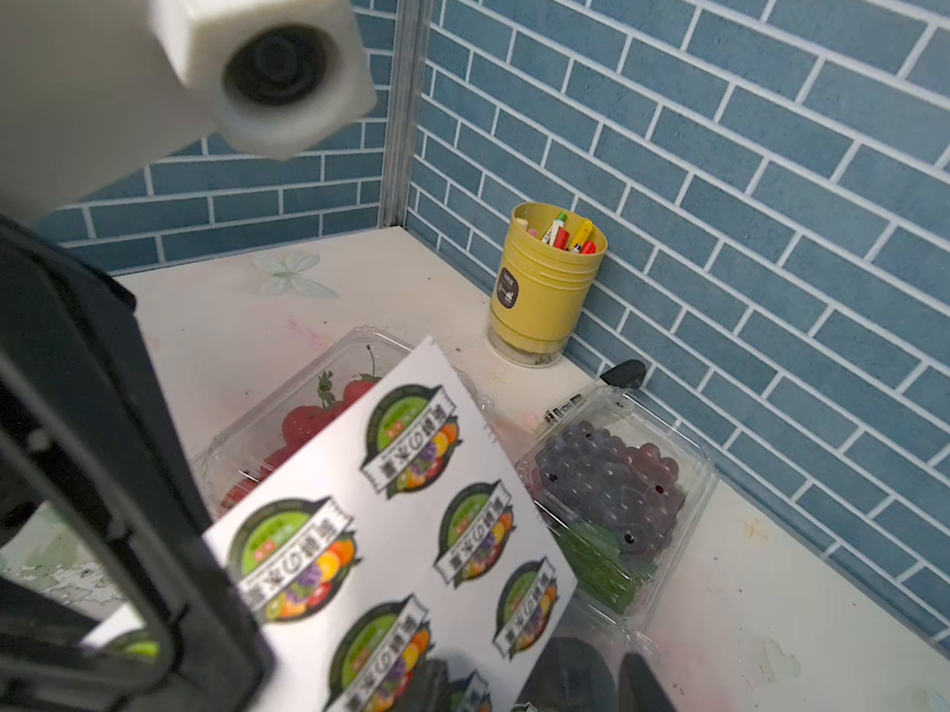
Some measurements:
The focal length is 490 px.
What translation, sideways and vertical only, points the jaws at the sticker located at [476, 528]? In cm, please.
1.0 cm to the left, then 1.7 cm up.
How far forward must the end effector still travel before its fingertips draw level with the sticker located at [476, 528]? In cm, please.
2.0 cm.
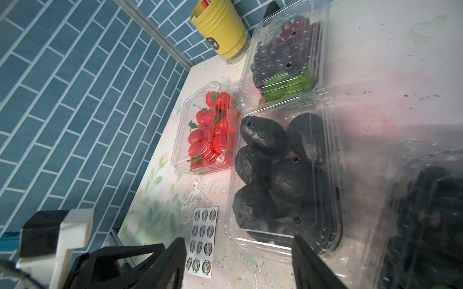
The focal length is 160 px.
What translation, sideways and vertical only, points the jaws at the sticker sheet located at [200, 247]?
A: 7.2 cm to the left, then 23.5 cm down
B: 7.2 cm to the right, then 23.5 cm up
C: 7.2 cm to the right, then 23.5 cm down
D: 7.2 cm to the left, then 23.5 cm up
A
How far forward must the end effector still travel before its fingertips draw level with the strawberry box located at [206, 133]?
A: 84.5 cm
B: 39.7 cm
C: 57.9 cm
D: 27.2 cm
D
